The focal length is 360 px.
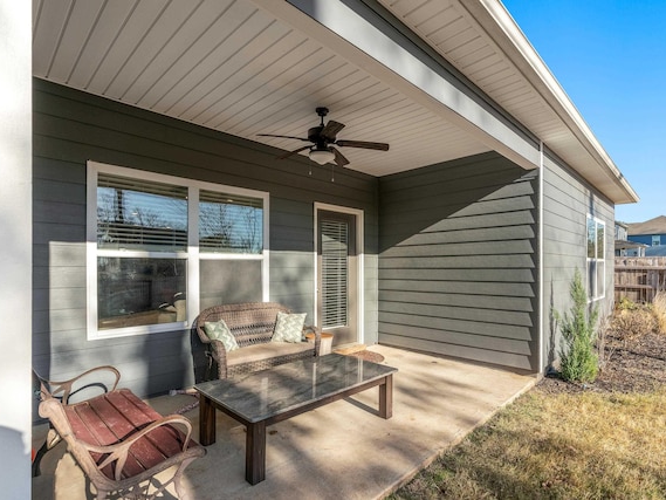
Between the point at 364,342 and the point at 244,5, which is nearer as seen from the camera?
the point at 244,5

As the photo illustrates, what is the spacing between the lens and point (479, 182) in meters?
4.85

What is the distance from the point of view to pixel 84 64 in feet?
9.41

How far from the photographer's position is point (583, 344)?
403 cm

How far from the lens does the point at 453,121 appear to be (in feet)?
9.41

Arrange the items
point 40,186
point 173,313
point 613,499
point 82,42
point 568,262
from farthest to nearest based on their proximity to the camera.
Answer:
point 568,262 > point 173,313 > point 40,186 > point 82,42 > point 613,499

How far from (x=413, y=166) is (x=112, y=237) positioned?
407 cm

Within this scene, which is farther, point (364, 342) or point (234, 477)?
point (364, 342)

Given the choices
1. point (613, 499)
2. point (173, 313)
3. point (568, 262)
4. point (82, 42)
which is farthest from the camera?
point (568, 262)

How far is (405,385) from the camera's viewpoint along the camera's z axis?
3.97m

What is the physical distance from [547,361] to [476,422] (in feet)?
6.39

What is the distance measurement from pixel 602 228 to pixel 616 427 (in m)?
5.81

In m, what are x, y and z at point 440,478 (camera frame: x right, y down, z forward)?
(0.69, 1.46, 2.29)

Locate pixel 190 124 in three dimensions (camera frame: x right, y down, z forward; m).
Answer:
(-1.54, -1.36, 3.96)

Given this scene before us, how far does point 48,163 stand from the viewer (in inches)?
122

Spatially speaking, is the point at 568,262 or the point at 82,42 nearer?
the point at 82,42

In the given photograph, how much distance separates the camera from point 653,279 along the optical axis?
29.5ft

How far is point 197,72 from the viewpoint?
9.69ft

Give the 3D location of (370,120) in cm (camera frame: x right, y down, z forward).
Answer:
(41, -140, 386)

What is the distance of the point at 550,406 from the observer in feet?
11.2

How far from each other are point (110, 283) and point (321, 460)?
2.47m

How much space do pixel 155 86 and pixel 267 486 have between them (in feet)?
10.6

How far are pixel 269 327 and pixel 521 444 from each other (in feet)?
9.20
